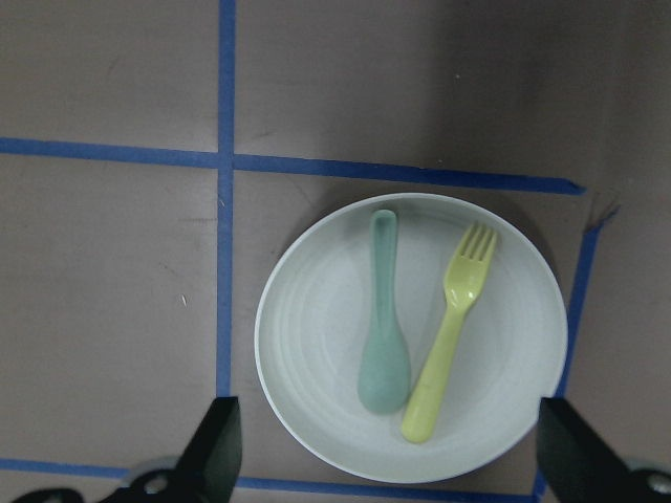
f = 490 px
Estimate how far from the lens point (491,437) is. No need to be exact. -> Around 14 inches.
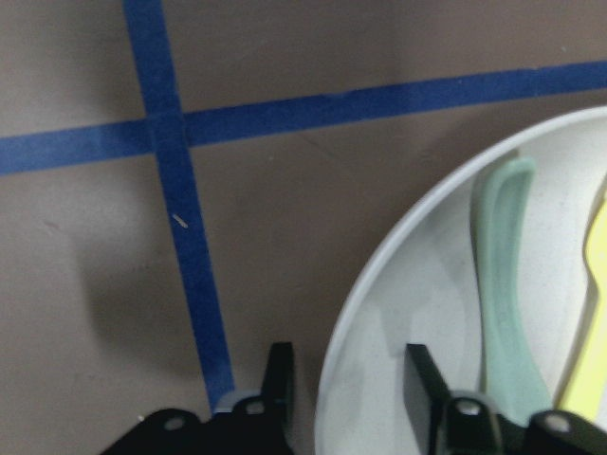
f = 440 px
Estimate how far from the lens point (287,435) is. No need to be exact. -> Around 5 inches.
